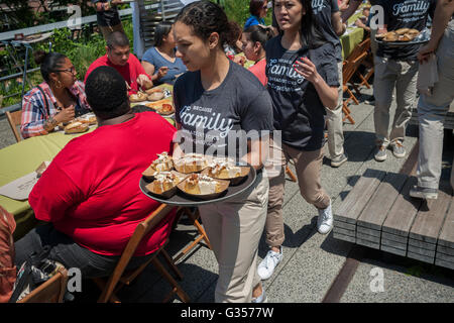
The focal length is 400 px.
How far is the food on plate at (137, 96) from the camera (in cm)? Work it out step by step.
Edges: (129, 97), (147, 96)
Actual size ≈ 19.7 cm
Size in the image = √((147 - 129)² + (97 - 96)²) = 18 px
Distance = focal length · actual size / size in the image = 400 · 19.7 / 18 = 437.8 cm
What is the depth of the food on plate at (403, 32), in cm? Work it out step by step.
Edges: (395, 31), (409, 29)
Actual size ≈ 14.1 cm
Size in the image = √((409 - 395)² + (31 - 29)²) = 14 px
Distance = focal length · actual size / size in the image = 400 · 14.1 / 14 = 402.9 cm
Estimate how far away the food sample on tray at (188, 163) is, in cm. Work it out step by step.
Edges: (173, 166), (206, 160)
Actual size ≈ 17.2 cm
Size in the image = √((206 - 173)² + (166 - 160)²) = 34 px
Distance = focal length · actual size / size in the image = 400 · 17.2 / 34 = 202.4 cm
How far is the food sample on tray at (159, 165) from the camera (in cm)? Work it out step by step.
Edges: (142, 173), (172, 160)
Actual size ≈ 17.5 cm
Size in the image = √((172 - 142)² + (173 - 160)²) = 33 px
Distance = focal length · actual size / size in the image = 400 · 17.5 / 33 = 212.1 cm
